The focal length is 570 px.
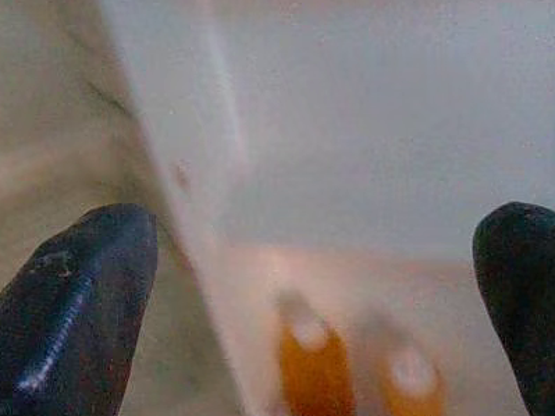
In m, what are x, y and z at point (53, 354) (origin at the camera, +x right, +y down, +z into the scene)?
(-0.025, 0.016, 0.062)

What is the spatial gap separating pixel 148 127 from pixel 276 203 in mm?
106

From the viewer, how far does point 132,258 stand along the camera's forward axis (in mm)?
89

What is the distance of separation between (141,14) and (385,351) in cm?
34.9

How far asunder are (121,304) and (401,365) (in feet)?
1.503

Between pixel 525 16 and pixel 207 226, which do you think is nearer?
pixel 525 16

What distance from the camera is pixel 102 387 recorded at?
77mm

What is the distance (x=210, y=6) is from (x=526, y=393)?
333 millimetres

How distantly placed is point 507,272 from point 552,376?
0.064ft

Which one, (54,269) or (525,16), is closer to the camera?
(54,269)

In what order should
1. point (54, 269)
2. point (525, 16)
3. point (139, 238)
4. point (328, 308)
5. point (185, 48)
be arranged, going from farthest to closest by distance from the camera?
point (328, 308) > point (185, 48) > point (525, 16) > point (139, 238) > point (54, 269)

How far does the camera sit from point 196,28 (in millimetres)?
379

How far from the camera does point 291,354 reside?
1.762 feet

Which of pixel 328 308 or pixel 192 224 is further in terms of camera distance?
pixel 328 308

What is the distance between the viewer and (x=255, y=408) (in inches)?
21.46

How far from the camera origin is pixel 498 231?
9.7 cm

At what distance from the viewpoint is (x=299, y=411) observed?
0.565 meters

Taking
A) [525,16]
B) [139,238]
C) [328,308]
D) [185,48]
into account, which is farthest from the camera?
[328,308]

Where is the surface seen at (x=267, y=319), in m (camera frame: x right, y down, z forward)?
(-0.010, 0.104, 0.528)

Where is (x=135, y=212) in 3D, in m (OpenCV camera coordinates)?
(-0.025, 0.001, 0.098)

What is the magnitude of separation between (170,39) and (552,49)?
0.234 m

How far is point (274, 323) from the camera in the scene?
535 millimetres

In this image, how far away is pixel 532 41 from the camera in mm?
308
